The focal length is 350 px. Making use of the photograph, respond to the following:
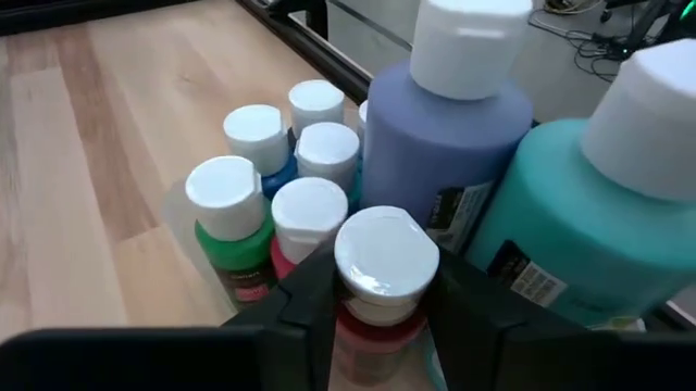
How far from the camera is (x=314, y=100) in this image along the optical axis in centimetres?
16.0

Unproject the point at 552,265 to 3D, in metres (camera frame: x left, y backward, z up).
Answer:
(-0.048, -0.082, -0.016)

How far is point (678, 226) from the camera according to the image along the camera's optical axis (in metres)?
0.070

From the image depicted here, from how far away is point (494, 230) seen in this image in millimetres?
97

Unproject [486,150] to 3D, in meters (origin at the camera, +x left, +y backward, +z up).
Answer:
(-0.035, -0.091, 0.012)

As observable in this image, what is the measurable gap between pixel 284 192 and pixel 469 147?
0.063m

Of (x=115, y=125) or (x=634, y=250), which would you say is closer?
(x=634, y=250)

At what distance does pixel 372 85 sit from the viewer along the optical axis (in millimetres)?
108

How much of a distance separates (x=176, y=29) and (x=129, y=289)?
357 millimetres

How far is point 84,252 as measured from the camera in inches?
8.77

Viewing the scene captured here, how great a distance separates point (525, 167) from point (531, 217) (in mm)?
12

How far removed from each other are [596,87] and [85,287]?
2.583 meters

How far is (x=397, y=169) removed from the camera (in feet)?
0.340

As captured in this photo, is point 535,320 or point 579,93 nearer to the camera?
point 535,320

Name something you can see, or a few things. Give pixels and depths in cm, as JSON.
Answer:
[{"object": "small red bottle", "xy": [382, 261], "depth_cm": 8.7}]

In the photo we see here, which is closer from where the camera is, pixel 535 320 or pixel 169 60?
pixel 535 320

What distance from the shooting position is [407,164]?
10.0 cm

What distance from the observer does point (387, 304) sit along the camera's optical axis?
85 millimetres
